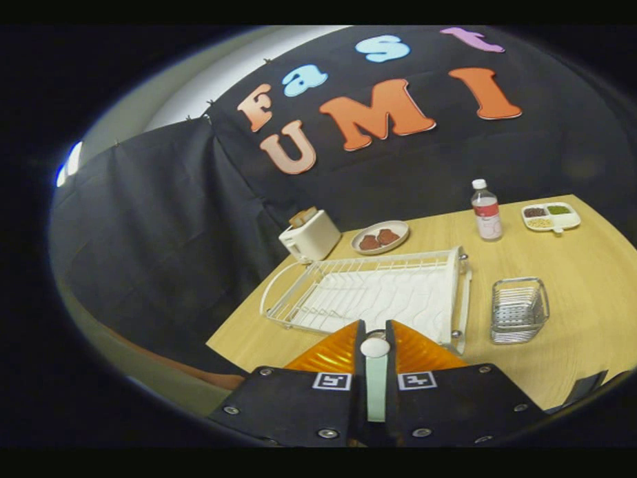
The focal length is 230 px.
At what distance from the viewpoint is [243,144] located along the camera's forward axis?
1.00 meters

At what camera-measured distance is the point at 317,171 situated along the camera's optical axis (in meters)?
0.88

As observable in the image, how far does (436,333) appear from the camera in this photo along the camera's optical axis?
29.7cm

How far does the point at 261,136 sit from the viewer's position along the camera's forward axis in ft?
3.03

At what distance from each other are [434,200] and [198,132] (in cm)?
123.9

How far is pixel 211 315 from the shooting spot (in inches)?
38.49

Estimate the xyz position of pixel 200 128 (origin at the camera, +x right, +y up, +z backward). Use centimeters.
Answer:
(-69.9, 68.7, -99.3)

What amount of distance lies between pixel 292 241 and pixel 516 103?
0.89 meters

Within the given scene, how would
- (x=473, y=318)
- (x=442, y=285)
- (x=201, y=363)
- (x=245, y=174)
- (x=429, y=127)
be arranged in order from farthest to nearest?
(x=245, y=174) > (x=201, y=363) > (x=429, y=127) > (x=442, y=285) > (x=473, y=318)

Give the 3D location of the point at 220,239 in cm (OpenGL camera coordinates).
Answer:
(-50.8, 0.0, -108.5)

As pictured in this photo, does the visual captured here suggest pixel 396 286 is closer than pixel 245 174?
Yes

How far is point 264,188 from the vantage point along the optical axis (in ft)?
3.63

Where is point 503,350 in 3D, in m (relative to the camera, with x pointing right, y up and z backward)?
(0.255, -0.190, -0.205)

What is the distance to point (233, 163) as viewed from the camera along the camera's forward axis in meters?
1.12

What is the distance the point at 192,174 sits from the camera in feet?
3.29

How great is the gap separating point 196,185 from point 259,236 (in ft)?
1.52

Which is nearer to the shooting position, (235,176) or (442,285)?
(442,285)

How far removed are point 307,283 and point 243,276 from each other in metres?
0.60

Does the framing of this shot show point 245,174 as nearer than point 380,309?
No

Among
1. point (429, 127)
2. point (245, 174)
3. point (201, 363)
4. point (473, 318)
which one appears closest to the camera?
point (473, 318)

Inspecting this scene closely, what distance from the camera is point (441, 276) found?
41.8 centimetres

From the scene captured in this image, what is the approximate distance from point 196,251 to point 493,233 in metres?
1.17

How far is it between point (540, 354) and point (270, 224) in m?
1.18
